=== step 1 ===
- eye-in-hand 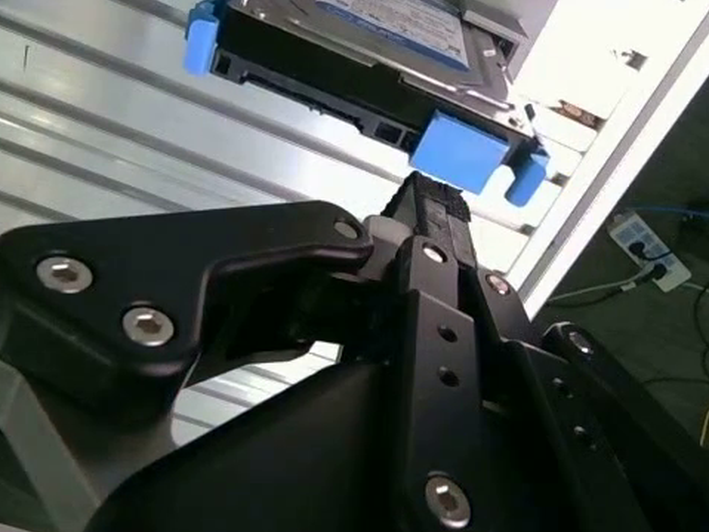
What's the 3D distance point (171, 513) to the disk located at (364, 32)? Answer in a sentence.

The straight-line distance between point (171, 513) and the disk located at (364, 32) is 17.0cm.

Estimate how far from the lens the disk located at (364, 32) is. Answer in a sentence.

The disk located at (364, 32) is at a depth of 19.3cm.

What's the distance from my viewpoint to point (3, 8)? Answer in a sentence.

In this image, the depth of point (3, 8) is roughly 32.5cm.

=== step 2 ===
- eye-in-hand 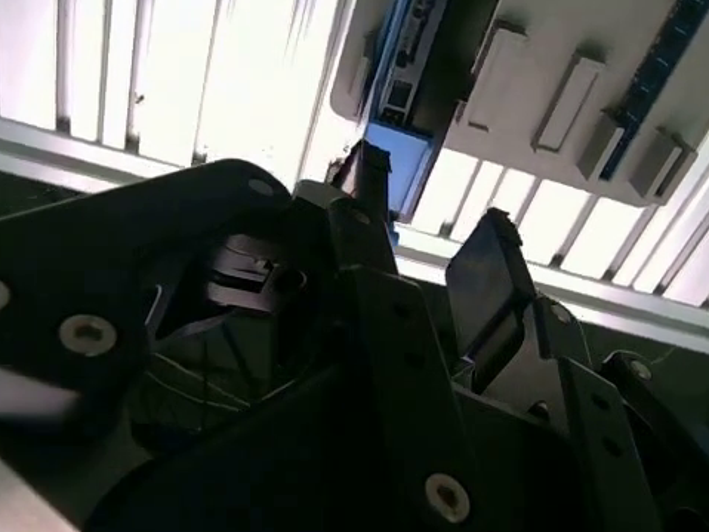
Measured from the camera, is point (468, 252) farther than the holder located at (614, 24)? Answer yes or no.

No

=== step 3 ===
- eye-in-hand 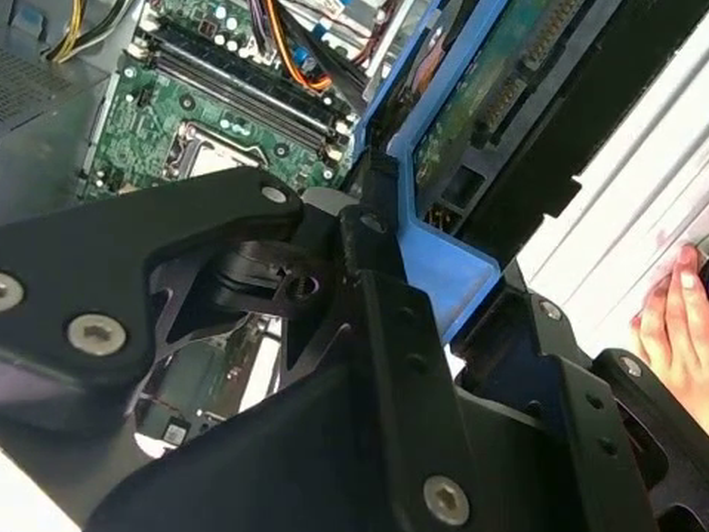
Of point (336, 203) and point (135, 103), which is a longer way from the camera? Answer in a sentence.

Ranking point (336, 203) and point (135, 103) by depth, the farther comes out as point (135, 103).

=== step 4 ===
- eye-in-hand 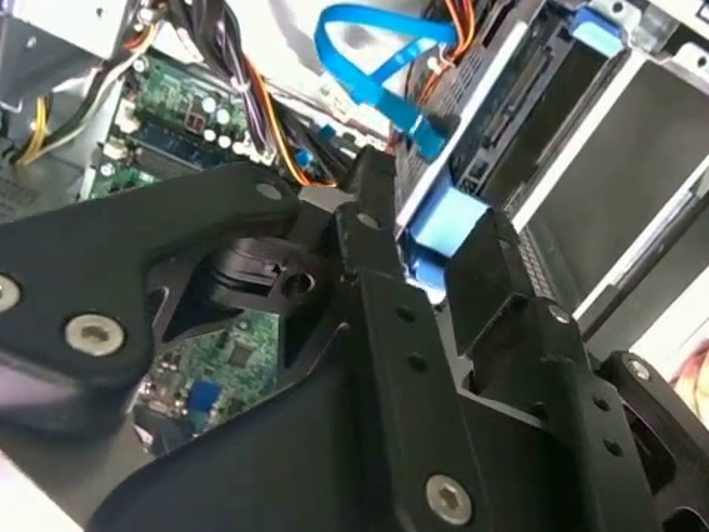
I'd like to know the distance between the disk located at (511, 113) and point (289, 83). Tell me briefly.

Straight-line distance, the disk located at (511, 113) to point (289, 83): 18.6cm.

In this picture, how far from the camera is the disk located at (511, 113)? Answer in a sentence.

In this image, the depth of the disk located at (511, 113) is roughly 20.4cm.

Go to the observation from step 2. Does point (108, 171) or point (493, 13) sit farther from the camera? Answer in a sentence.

For point (108, 171) versus point (493, 13), the deeper object is point (108, 171).

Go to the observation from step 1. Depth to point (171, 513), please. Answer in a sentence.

Measured from the camera, point (171, 513) is 6.0cm away.

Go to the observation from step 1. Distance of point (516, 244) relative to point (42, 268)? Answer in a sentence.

Measured point to point, point (42, 268) and point (516, 244) are 34.4cm apart.

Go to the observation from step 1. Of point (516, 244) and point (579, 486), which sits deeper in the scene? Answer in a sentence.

Comparing point (579, 486) and point (516, 244), the more distant object is point (516, 244).

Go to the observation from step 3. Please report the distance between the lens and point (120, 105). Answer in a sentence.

Relative to the camera, point (120, 105) sits at a depth of 43.6cm.

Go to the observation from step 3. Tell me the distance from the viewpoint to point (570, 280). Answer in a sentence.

Point (570, 280) lies at roughly 50.2cm from the camera.

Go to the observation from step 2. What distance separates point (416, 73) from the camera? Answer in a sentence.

The estimated depth of point (416, 73) from the camera is 16.8cm.

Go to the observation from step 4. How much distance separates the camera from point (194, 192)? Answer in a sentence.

From the lens, point (194, 192) is about 10.3cm away.

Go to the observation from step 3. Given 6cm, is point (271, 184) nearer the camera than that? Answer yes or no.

No

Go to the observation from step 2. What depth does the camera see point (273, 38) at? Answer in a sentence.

Measured from the camera, point (273, 38) is 31.6cm away.

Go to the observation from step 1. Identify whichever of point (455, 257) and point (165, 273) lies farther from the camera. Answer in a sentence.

Comparing point (165, 273) and point (455, 257), the more distant object is point (455, 257).

